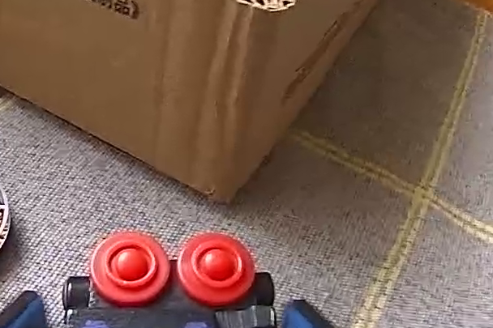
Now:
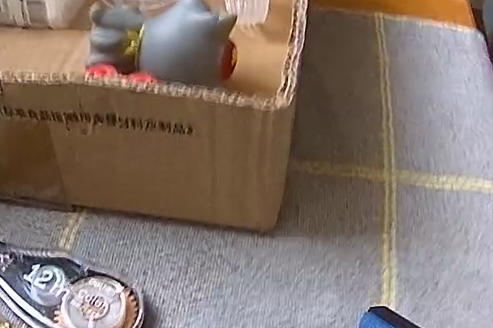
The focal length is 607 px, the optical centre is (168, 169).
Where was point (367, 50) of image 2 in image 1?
[455, 43]
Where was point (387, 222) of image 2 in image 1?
[393, 255]
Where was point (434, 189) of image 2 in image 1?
[474, 238]
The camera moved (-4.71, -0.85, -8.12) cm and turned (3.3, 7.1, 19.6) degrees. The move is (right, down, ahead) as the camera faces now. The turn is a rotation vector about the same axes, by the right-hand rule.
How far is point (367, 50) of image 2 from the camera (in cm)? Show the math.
Match in image 1: (455, 43)
Lens distortion: too large to triangulate
Depth by eye: about 37.4 cm
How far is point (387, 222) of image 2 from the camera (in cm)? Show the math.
Match in image 1: (393, 255)
Lens distortion: too large to triangulate
Depth by eye: about 27.6 cm
